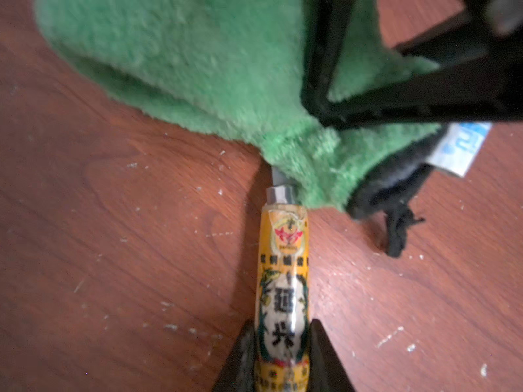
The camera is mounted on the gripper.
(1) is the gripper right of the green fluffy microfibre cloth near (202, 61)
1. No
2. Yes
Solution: 2. Yes
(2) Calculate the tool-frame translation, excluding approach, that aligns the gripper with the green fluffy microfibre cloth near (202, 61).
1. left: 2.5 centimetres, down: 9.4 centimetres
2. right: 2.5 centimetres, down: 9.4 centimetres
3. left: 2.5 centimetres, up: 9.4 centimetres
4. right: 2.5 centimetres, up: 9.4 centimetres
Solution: 3. left: 2.5 centimetres, up: 9.4 centimetres
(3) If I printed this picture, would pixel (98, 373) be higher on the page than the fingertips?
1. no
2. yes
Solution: 1. no
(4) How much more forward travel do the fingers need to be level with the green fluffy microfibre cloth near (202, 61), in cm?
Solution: 1.7 centimetres
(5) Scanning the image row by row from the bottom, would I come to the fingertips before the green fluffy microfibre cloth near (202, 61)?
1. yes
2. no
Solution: 1. yes
